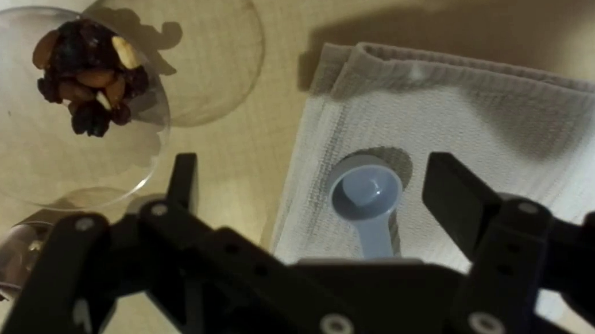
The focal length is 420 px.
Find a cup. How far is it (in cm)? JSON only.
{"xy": [363, 183], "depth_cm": 25.2}
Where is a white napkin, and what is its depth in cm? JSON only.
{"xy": [405, 103], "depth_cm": 23.7}
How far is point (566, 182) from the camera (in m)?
0.270
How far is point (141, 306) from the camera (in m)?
0.305
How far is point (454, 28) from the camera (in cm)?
23.6
